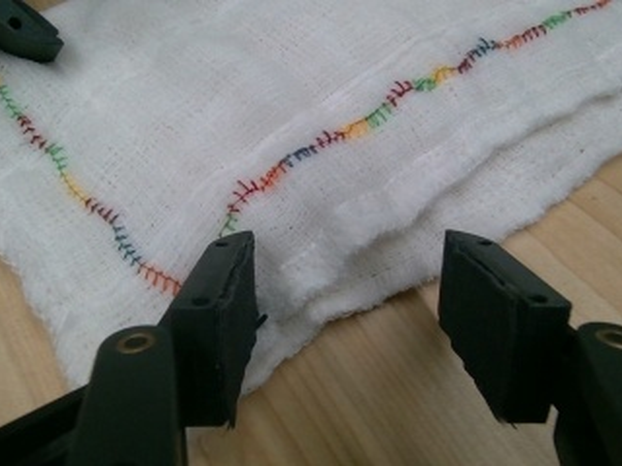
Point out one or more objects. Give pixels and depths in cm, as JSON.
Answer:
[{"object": "layered cloth", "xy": [329, 125], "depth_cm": 12.7}]

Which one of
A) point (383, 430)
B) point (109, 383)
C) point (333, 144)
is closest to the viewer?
point (109, 383)

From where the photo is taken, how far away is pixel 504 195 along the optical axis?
12.7 centimetres

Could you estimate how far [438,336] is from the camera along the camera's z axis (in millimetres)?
109

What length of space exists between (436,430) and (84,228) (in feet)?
0.32

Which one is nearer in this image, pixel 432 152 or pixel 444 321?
pixel 444 321

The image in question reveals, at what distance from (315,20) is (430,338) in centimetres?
10.7

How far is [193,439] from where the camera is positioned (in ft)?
0.32

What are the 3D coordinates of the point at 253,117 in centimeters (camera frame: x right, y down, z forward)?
(-1.7, -3.5, 12.7)

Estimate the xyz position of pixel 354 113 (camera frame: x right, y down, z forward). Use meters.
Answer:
(0.013, -0.036, 0.129)

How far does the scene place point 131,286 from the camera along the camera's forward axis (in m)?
0.10

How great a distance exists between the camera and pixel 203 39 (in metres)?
0.14

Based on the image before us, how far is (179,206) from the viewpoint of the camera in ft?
0.34

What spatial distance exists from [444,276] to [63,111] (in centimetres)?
12.2

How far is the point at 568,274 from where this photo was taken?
11.7 centimetres

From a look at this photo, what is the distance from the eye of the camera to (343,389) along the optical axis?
103 mm

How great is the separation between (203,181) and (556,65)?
126 millimetres
